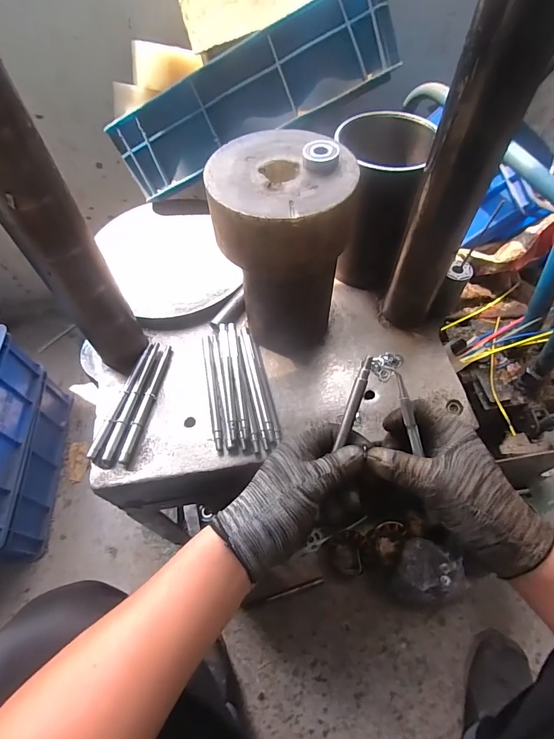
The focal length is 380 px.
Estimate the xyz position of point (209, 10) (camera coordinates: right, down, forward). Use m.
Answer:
(-0.092, -0.490, 0.520)

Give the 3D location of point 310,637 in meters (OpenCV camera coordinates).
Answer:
(0.063, 0.502, 0.713)

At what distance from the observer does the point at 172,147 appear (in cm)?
58.7

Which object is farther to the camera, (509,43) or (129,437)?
(129,437)

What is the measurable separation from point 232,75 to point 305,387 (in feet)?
1.48

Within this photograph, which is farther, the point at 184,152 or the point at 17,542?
the point at 17,542

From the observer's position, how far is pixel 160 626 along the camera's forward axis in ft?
0.91

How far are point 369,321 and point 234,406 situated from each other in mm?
230

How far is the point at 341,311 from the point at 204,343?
7.91 inches

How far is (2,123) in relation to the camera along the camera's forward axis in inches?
10.48

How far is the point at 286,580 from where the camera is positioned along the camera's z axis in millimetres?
743

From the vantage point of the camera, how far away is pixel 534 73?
28.8cm

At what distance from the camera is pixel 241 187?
35.2cm

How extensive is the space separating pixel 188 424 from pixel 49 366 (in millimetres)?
765

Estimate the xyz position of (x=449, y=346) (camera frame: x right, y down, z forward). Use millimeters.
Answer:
(267, -35, 590)

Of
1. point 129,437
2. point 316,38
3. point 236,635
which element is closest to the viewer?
point 129,437

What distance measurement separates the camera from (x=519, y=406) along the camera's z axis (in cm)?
58.0

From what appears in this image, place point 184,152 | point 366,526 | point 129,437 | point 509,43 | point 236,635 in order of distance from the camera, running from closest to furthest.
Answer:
1. point 509,43
2. point 129,437
3. point 184,152
4. point 236,635
5. point 366,526

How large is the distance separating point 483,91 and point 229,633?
2.837ft

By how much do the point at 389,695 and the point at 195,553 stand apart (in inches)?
23.88

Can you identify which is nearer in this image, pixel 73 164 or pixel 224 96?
pixel 224 96

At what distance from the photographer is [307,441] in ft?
1.18

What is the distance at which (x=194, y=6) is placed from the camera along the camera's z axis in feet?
1.70
